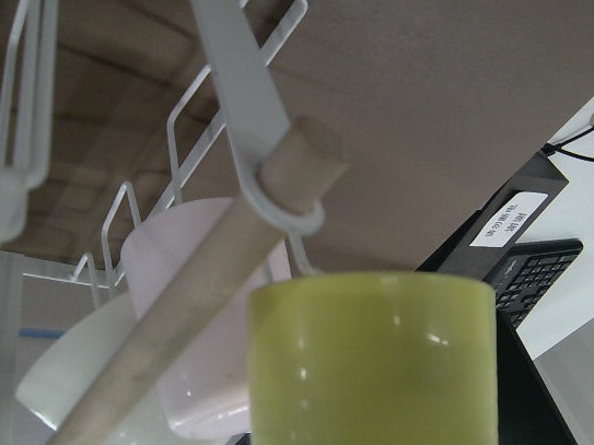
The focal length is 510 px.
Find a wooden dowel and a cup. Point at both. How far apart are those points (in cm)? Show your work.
Wooden dowel: at (307, 161), depth: about 9.3 cm
Cup: at (373, 365), depth: about 11.1 cm
Gap in the image plane: about 4.5 cm
Depth gap = 11.1 - 9.3 = 1.8 cm
Total distance = sqrt(gap in the image plane^2 + depth gap^2) = sqrt(4.5^2 + 1.8^2) = 4.8 cm
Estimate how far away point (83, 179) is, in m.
0.286
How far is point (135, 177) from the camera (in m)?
0.296
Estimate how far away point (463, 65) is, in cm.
31.0
